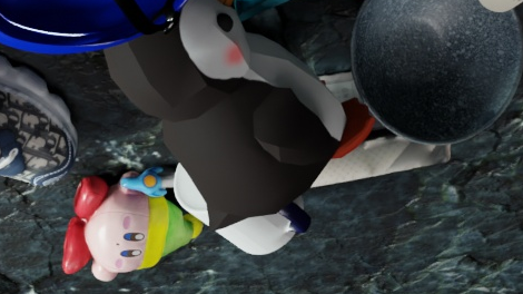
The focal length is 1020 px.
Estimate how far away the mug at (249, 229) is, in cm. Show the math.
Edges: (171, 180), (294, 235)
True size ≈ 11.9 cm
Size in the image = sqrt((294 - 171)^2 + (235 - 180)^2) = 135 px
Depth = focal length * true size / size in the image = 1020 * 11.9 / 135 = 89.9 cm
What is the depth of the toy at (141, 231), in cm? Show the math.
Edges: (67, 228), (204, 227)
True size ≈ 12.9 cm
Size in the image = sqrt((204 - 67)^2 + (228 - 227)^2) = 137 px
Depth = focal length * true size / size in the image = 1020 * 12.9 / 137 = 96.0 cm
